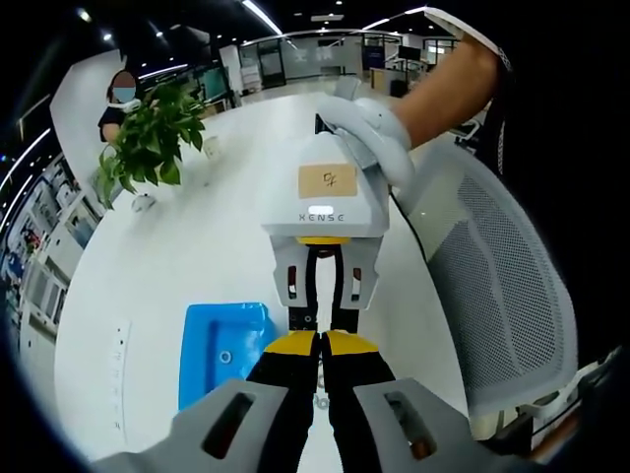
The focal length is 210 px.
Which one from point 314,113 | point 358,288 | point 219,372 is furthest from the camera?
point 314,113

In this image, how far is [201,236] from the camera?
40.2cm

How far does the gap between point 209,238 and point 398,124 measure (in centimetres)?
41.5

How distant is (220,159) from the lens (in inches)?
25.54

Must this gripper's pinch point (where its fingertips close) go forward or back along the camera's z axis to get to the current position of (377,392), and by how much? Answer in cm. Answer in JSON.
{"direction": "back", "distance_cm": 6.6}

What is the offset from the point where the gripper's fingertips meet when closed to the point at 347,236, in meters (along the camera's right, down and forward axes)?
(0.010, -0.059, -0.018)

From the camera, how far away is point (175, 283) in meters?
0.326

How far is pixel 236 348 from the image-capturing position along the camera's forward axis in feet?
0.806

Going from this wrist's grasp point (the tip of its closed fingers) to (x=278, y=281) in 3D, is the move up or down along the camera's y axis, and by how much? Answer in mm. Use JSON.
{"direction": "up", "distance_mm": 23}

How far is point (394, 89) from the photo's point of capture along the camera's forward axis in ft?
11.961

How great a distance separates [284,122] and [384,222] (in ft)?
2.971

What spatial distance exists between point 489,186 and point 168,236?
660mm

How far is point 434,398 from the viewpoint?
0.046 m

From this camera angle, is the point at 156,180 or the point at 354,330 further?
the point at 156,180

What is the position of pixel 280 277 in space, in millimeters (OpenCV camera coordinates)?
(-32, 32, 163)

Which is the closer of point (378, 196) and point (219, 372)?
point (378, 196)

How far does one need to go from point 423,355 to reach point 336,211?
9.74 inches

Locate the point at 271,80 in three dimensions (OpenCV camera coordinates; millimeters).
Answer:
(-1414, -4582, 4680)

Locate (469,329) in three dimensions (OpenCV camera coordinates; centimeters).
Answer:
(23.0, 14.1, 23.6)

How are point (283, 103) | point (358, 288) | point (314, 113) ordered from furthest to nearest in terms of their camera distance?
point (283, 103)
point (314, 113)
point (358, 288)

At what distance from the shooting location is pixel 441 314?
25.0 cm

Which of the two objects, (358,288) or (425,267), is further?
(425,267)

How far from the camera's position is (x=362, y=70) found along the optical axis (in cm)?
455.9

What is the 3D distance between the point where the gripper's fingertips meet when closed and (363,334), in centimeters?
16.1

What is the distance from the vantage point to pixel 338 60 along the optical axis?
4336 mm

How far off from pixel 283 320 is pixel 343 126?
0.258 meters

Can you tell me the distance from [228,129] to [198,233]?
0.761 metres
